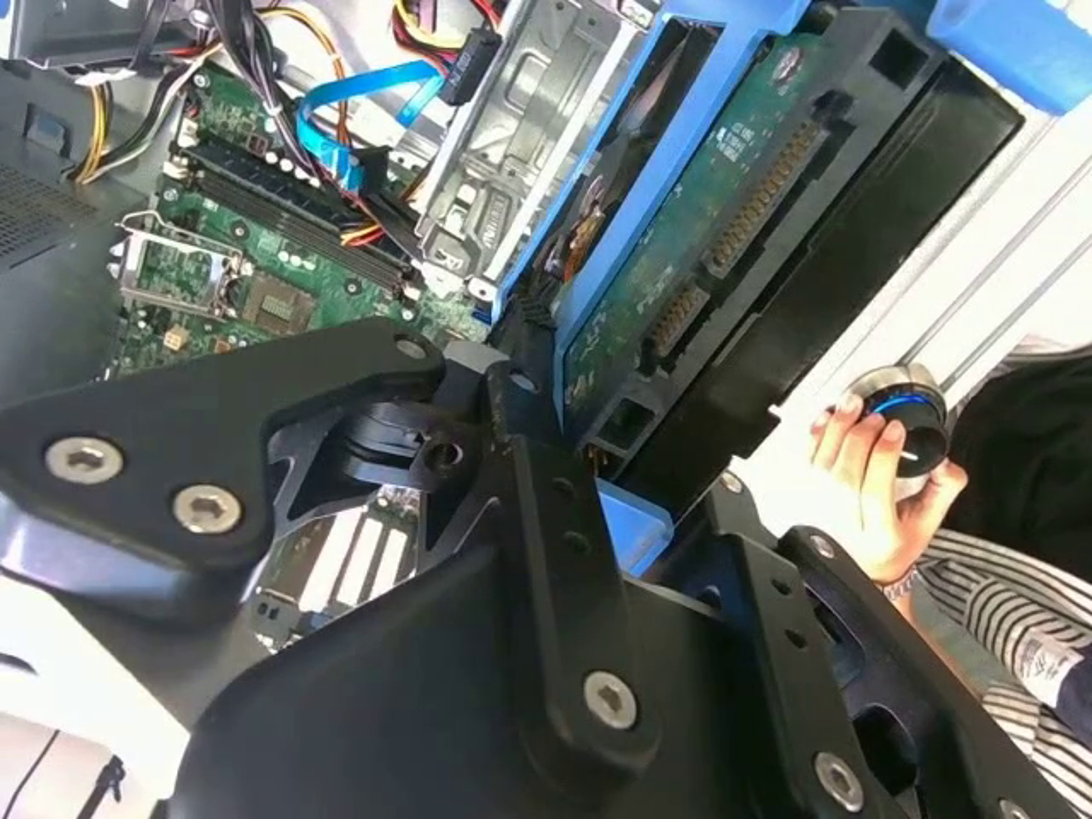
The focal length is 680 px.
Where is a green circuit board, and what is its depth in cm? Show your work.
Pixel: (650, 277)
Opposite edges: (566, 410), (810, 34)
Span in the image = √((810 − 566)² + (410 − 34)²) = 448 px
True span ≈ 7.0 cm
Depth = focal length × true span ÷ span in the image = 680 × 7.0 ÷ 448 = 10.6 cm
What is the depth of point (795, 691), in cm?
7.5
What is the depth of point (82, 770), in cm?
123.8
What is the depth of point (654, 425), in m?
0.110
